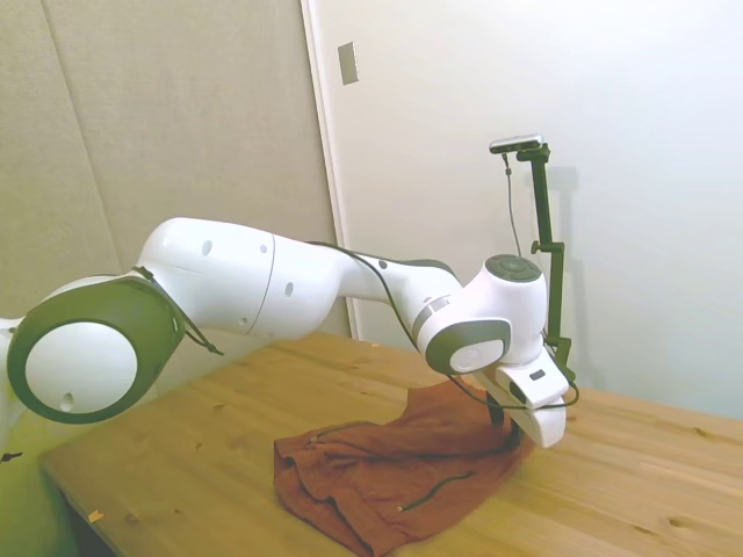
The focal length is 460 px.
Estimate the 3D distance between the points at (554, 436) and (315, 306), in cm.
38.6
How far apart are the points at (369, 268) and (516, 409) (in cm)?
29.6
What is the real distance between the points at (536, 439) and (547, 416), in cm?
5.3
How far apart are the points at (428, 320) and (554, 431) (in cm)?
23.2
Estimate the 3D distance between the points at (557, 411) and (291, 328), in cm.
37.5
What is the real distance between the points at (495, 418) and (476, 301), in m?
0.301
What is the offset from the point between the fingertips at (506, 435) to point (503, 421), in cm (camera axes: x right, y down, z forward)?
-0.2, -1.9, 1.2
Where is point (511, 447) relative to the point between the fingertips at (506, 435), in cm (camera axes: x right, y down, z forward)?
0.0, 1.0, -2.6
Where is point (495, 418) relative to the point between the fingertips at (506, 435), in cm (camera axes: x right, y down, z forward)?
-2.0, -3.0, -0.4
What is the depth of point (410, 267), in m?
0.627
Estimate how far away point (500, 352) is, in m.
0.553
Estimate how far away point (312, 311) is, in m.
0.443
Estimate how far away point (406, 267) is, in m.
0.625
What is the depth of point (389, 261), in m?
0.619
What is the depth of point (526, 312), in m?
0.549
